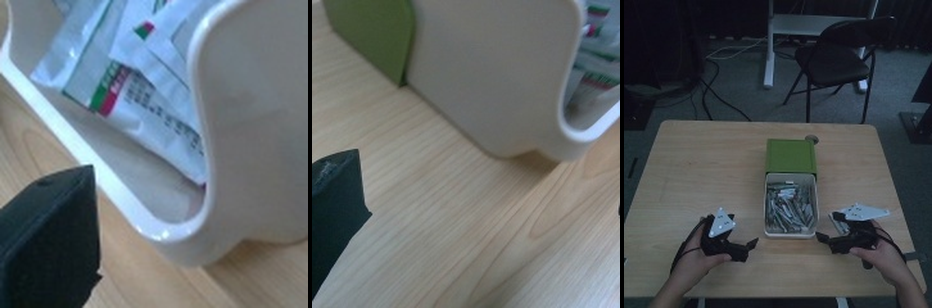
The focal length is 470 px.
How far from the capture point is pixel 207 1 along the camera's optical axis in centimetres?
15.9

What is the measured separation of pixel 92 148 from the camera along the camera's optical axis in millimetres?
153

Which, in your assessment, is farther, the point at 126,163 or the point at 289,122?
the point at 126,163

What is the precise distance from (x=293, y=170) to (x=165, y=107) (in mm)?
50

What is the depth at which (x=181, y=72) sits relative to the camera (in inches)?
6.14

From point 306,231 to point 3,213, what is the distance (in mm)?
120

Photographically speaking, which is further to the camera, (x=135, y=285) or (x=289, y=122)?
(x=135, y=285)

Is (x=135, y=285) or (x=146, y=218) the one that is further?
(x=135, y=285)

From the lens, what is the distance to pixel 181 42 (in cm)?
15.5

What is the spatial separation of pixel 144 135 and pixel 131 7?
0.154 ft

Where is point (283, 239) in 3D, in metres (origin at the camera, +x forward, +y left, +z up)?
(0.161, -0.046, -0.030)

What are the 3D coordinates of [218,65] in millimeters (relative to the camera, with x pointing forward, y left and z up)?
(91, -13, 17)

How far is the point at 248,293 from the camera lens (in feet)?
0.543

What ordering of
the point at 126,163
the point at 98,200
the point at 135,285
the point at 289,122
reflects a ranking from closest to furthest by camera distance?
the point at 289,122, the point at 126,163, the point at 135,285, the point at 98,200

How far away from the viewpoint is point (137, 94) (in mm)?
163

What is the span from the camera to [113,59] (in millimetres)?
160

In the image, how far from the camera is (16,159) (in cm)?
24.8

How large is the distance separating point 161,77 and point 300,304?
91 millimetres

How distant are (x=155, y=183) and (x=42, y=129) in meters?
0.114

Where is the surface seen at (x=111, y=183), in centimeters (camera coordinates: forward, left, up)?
(14.2, 1.2, -0.9)

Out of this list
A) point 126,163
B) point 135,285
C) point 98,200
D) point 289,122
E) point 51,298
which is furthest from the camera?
point 98,200

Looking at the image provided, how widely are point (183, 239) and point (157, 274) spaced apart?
6.5 centimetres

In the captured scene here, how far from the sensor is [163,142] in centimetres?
16.5
